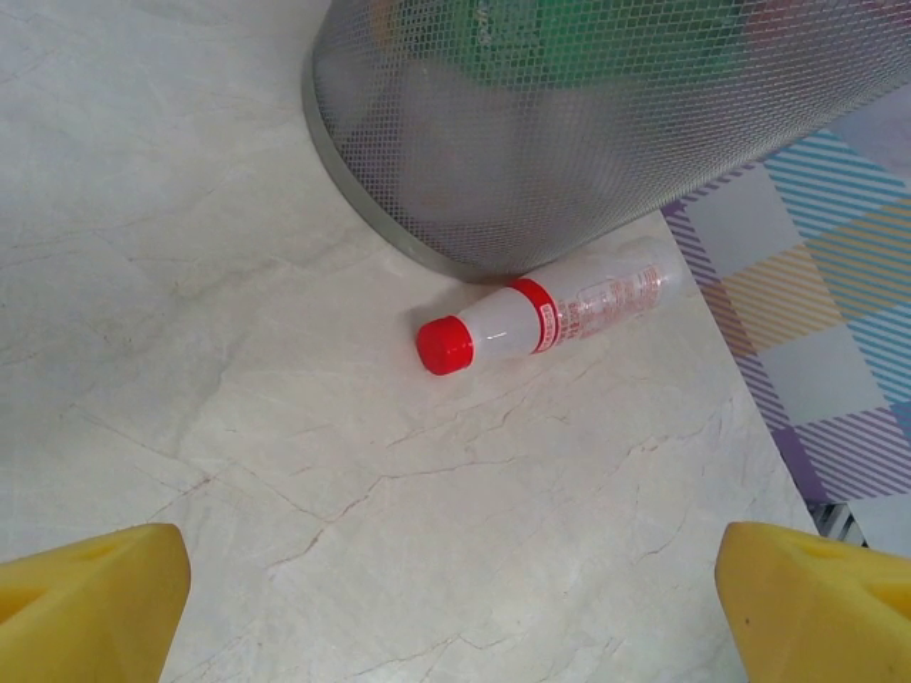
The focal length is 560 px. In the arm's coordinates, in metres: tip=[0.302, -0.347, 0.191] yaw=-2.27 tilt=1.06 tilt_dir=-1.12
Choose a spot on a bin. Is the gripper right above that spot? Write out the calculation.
Bin: at (598, 128)
Spot straight below the gripper: (192, 595)
Error right in the picture ≈ 0.096 m
Error up in the picture ≈ 0.180 m
Picture right, in the arm's axes = (cos(yaw), sin(yaw)) = (cos(-2.27), sin(-2.27)) = (-0.644, -0.765)
Picture up, in the arm's axes = (-sin(yaw), cos(yaw)) = (0.765, -0.644)
Move = error right × picture right + error up × picture up = 0.096 × (-0.644, -0.765) + 0.180 × (0.765, -0.644) = (0.076, -0.189) m
Target = tip + move = (0.302, -0.347) + (0.076, -0.189) = (0.378, -0.536) m
Length of the move = √(0.076² + (-0.189)²) = 0.204 m
Lined up (within 0.02 m)? 0.204 ≥ 0.02, so no
